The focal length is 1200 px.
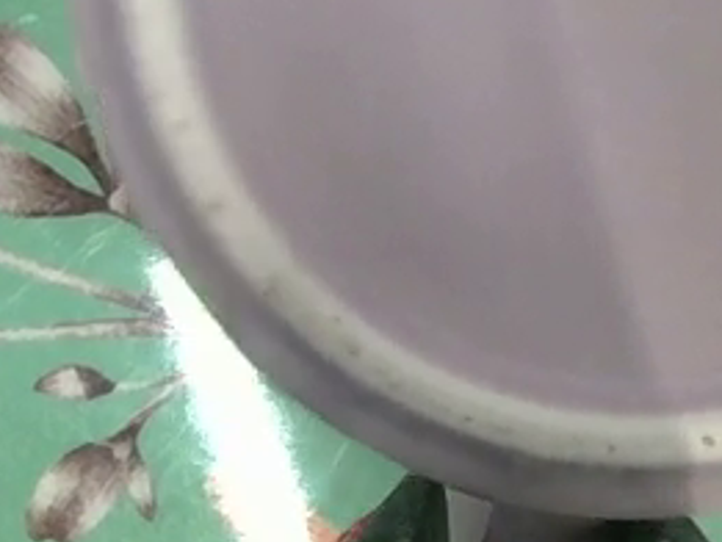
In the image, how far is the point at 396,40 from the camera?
105 millimetres

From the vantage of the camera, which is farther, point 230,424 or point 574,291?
point 230,424

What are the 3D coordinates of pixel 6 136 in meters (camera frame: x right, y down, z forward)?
(-0.053, -0.020, 0.196)

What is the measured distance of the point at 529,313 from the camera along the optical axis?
0.347 feet

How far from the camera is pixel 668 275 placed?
0.341 ft

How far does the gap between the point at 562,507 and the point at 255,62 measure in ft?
0.158

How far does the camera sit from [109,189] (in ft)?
0.639

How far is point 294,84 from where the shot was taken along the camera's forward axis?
0.106 m

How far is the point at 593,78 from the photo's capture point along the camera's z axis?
10.4 centimetres

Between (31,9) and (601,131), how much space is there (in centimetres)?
11.6

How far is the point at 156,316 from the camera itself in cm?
19.6

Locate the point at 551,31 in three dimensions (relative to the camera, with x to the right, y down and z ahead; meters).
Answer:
(0.017, -0.021, 0.104)

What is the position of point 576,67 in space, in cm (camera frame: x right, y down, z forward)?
(1.9, -1.8, 10.4)

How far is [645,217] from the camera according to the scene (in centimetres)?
10.4

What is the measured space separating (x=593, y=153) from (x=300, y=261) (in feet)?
0.090

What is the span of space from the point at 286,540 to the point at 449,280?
103 mm

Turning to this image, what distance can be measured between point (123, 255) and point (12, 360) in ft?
0.081

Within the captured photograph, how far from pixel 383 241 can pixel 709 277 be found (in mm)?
29

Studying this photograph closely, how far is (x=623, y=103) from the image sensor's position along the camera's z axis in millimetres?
104
